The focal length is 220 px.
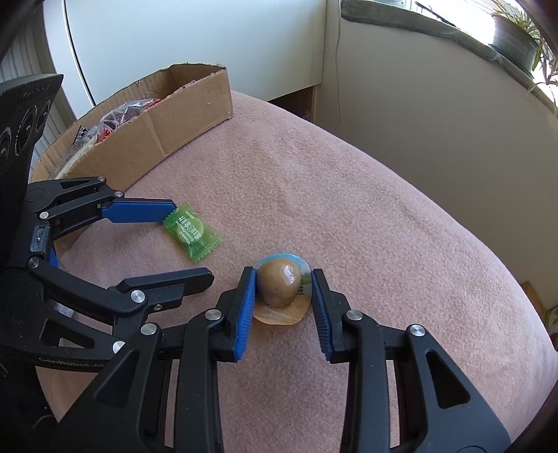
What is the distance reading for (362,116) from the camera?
54.9cm

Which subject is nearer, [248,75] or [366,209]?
[366,209]

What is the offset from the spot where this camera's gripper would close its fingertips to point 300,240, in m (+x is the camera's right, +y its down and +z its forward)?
(0.013, -0.023, 0.012)

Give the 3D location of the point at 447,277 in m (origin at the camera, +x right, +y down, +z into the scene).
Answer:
(0.122, 0.042, 0.117)

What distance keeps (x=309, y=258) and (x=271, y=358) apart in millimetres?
66

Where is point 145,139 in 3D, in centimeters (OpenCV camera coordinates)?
(-12.3, -7.3, 15.9)

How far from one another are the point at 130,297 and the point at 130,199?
0.266ft

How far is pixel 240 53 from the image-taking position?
37.1 centimetres

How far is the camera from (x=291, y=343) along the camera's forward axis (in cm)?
10.5

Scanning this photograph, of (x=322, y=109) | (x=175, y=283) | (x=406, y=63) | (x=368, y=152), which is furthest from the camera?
(x=322, y=109)

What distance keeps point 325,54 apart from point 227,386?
0.751m

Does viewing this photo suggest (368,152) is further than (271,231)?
Yes

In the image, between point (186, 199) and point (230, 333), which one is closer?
point (230, 333)

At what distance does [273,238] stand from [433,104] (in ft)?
1.720

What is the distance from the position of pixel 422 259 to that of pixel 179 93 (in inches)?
9.61

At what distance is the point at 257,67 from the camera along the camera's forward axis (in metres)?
0.426

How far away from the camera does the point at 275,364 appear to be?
0.099m

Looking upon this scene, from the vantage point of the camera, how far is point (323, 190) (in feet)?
0.541

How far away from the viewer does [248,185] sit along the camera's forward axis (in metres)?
0.169

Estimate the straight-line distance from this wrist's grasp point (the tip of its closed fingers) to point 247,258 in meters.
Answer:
0.025

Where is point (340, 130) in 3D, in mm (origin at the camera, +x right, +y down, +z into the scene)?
(200, -294, 646)

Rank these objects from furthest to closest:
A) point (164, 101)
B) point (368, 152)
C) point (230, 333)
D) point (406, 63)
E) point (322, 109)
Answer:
point (322, 109), point (368, 152), point (406, 63), point (164, 101), point (230, 333)

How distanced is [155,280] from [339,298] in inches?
3.53

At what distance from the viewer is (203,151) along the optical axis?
197 mm

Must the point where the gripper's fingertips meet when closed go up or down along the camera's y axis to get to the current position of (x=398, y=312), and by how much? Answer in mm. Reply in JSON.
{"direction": "down", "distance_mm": 21}

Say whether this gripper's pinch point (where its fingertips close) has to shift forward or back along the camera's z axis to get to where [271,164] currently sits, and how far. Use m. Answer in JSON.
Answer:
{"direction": "forward", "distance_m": 0.052}

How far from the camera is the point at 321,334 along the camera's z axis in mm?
80
